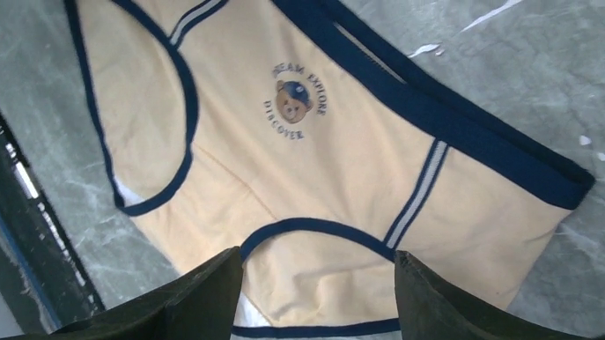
Prompt: Would a gripper entering from the right border of the photo reach the navy hem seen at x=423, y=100 sooner than one entering from the left border?
Response: Yes.

Prompt: In a 1x2 grid whose cells are indexed by increasing x, which cell contains the navy hem, column 0 or column 1?
Response: Column 1.

